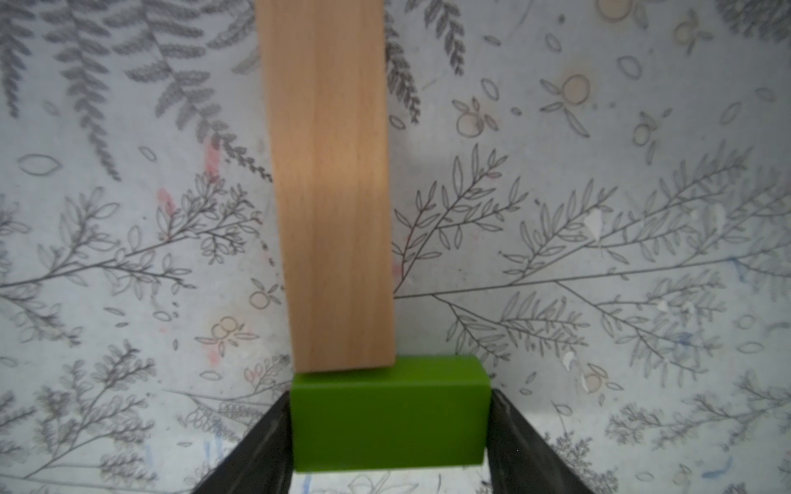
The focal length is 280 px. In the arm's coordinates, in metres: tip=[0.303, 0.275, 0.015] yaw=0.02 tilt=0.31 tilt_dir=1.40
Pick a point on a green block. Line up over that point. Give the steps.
Green block: pixel (405, 415)
Where the gripper would land: (393, 404)
Gap right in the image ~ 0.002 m
Gap up in the image ~ 0.005 m (measured parallel to the ground, though from here the point appears below the landing spot)
Image right, in the arm's axes = (cos(yaw), sin(yaw)) = (cos(0.02), sin(0.02)) = (1.000, 0.020)
Image up, in the arm's axes = (-sin(yaw), cos(yaw)) = (-0.020, 1.000)
Move = gap right * image right + gap up * image up = 0.002 * (1.000, 0.020) + 0.005 * (-0.020, 1.000) = (0.002, 0.005) m
New position = tip + move = (0.303, 0.275) + (0.002, 0.005) = (0.305, 0.280) m
Distance to move = sqrt(0.002**2 + 0.005**2) = 0.005 m
Lined up to begin with (within 0.02 m)? 0.005 < 0.02, so yes
